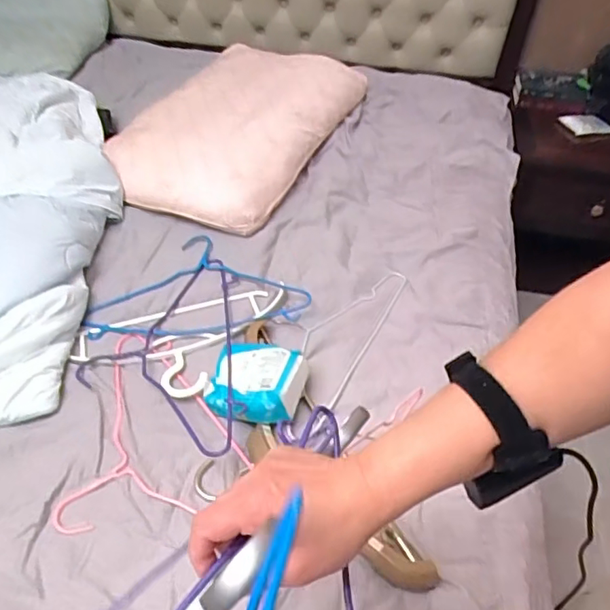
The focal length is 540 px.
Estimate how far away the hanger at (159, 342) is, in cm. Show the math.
Opposite edges: (69, 356), (275, 307)
Actual size ~ 32.9 cm
Size in the image = sqrt((275 - 69)**2 + (356 - 307)**2) = 212 px
Depth = focal length * actual size / size in the image = 540 * 32.9 / 212 = 83.8 cm
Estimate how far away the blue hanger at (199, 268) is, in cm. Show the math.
Opposite edges: (85, 317), (310, 295)
Actual size ~ 39.1 cm
Size in the image = sqrt((310 - 85)**2 + (317 - 295)**2) = 226 px
Depth = focal length * actual size / size in the image = 540 * 39.1 / 226 = 93.4 cm
